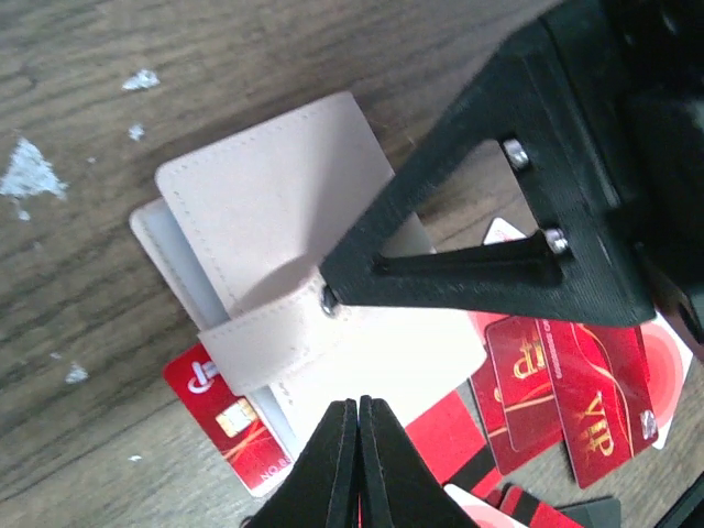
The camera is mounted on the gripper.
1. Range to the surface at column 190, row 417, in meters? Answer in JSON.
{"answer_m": 0.135}
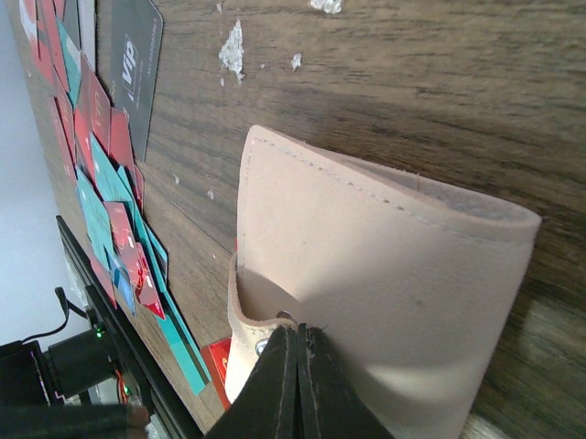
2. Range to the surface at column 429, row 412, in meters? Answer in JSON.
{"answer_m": 0.073}
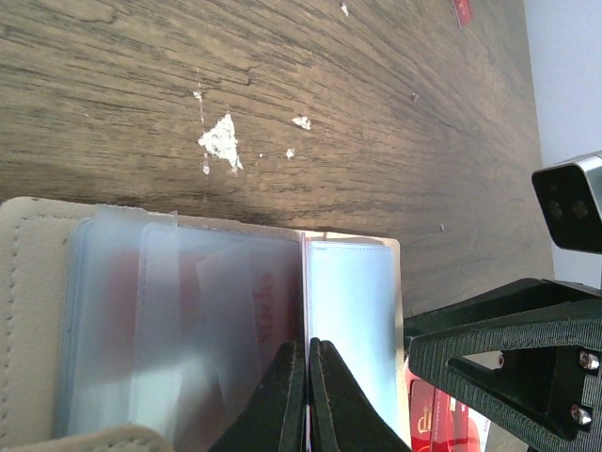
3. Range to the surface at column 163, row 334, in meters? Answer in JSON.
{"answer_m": 0.088}
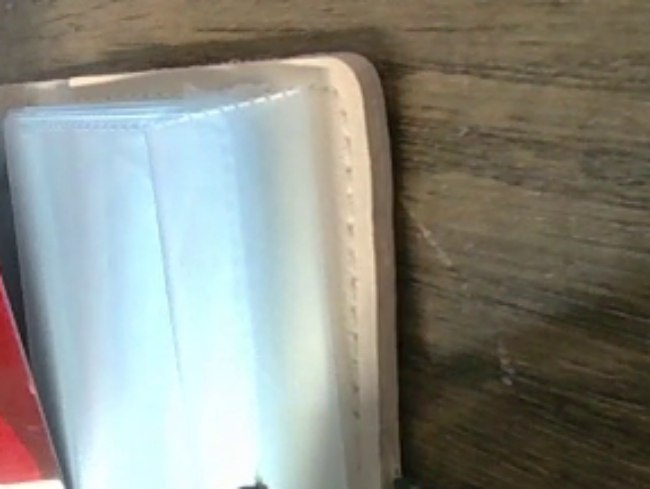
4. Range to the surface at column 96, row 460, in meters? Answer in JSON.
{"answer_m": 0.134}
